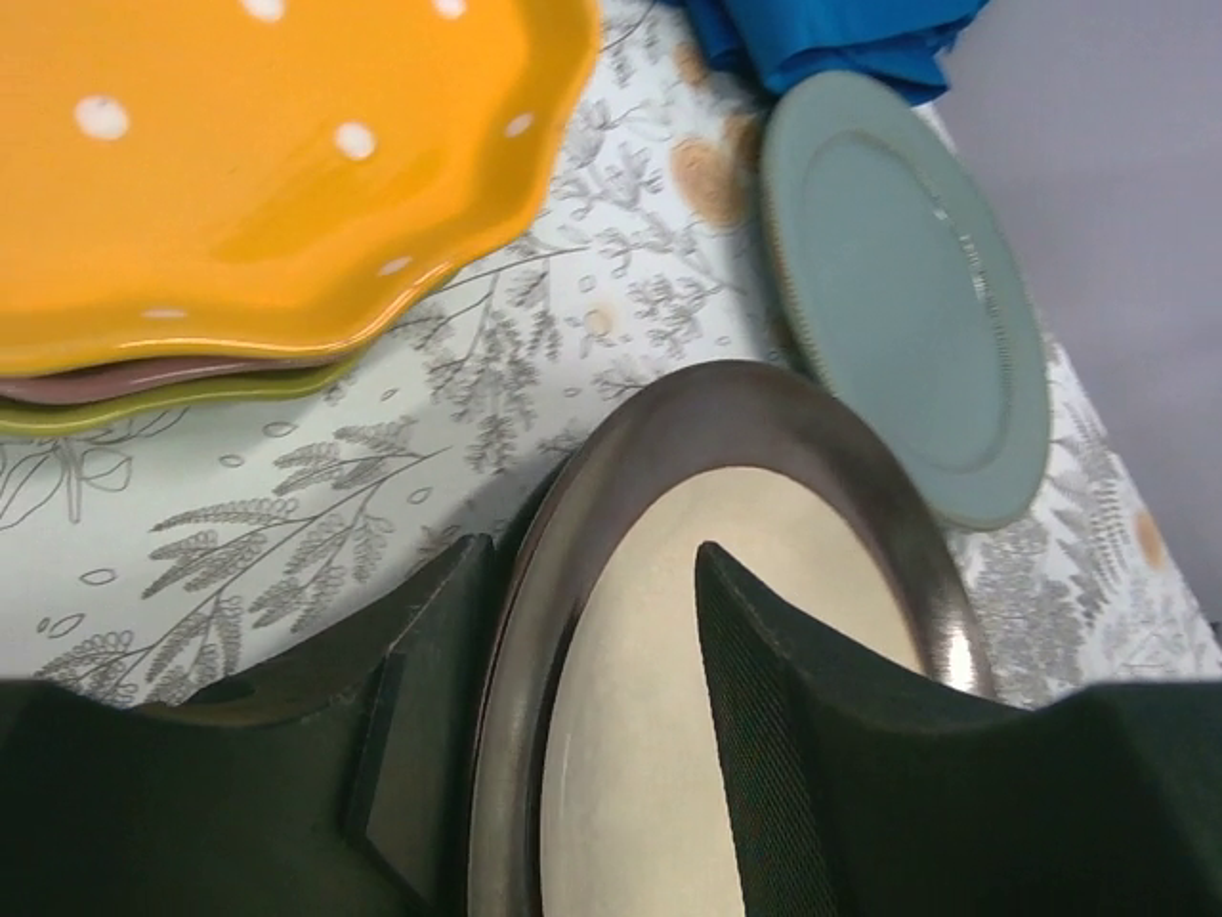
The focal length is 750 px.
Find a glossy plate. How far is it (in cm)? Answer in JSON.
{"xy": [902, 285], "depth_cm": 35.1}
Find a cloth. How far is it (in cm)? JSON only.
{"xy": [783, 42], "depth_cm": 28.6}
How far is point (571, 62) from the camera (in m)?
0.168
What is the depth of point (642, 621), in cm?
18.5
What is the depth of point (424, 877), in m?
0.093
